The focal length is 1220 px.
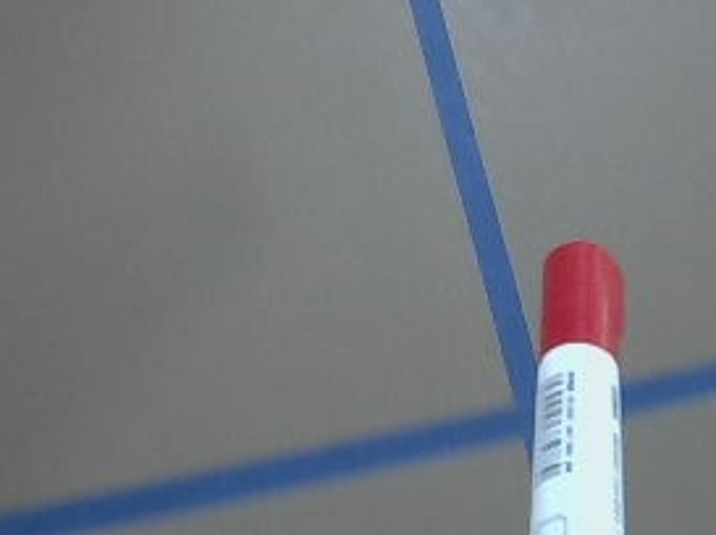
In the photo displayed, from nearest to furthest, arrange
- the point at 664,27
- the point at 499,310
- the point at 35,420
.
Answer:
the point at 35,420, the point at 499,310, the point at 664,27

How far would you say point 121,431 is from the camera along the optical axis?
347 millimetres

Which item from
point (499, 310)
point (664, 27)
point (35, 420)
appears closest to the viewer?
point (35, 420)

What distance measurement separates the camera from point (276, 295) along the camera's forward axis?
0.363 m

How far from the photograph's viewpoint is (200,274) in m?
0.363

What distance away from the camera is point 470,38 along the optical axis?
39.6cm

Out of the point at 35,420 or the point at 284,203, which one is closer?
the point at 35,420

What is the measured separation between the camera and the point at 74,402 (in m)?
0.348

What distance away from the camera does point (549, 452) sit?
19.2 cm

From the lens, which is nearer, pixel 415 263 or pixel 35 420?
pixel 35 420

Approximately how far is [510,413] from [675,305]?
0.213 feet

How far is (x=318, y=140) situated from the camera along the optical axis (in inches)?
14.94

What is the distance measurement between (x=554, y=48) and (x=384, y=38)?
0.057 metres

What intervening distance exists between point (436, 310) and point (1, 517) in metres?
0.133

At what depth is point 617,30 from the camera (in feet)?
1.322

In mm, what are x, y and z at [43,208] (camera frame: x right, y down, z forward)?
(-90, -17, 364)

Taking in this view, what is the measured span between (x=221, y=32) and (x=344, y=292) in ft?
0.303

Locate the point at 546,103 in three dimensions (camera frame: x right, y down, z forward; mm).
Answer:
(61, -53, 392)

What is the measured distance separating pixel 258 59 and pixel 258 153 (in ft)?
0.105

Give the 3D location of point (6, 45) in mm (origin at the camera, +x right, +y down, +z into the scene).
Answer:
(-105, -67, 378)

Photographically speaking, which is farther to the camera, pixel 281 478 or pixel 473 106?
pixel 473 106

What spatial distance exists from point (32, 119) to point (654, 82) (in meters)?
0.197

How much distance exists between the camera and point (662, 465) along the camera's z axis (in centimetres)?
36.0
